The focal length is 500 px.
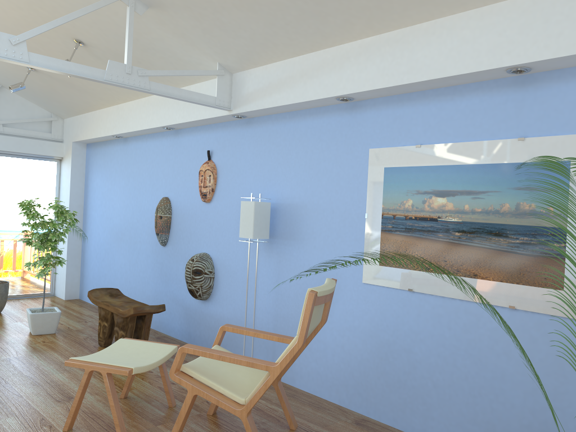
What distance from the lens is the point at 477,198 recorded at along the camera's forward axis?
2906 mm

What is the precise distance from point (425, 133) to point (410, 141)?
0.39ft

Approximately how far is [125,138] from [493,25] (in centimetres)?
470

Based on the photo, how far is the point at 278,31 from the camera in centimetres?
353

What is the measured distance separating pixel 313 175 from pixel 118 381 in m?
2.19

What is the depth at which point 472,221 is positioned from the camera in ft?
9.60

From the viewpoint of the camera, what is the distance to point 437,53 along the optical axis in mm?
2913

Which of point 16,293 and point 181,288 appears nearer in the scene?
point 181,288

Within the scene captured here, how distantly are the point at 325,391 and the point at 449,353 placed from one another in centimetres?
110

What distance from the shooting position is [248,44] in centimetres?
381

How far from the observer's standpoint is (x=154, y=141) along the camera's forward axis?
5663 mm

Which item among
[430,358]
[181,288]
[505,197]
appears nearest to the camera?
[505,197]

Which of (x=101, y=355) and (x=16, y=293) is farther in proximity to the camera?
(x=16, y=293)

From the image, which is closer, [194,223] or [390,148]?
[390,148]

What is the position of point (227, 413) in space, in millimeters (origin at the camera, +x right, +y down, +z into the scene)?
(-409, 1332, 3371)

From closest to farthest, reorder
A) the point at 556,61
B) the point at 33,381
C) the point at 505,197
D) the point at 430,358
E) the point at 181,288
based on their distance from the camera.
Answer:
the point at 556,61
the point at 505,197
the point at 430,358
the point at 33,381
the point at 181,288

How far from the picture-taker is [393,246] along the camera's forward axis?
3.31 metres

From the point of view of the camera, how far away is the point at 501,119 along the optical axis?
2830 mm

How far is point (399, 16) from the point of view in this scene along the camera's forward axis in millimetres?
2999

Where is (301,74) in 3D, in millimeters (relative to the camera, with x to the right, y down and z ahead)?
(99, -1054, 3717)

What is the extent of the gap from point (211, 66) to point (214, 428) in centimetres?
289

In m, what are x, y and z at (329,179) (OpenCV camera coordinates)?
(0.31, -0.28, 3.75)

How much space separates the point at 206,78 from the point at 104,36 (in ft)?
3.11
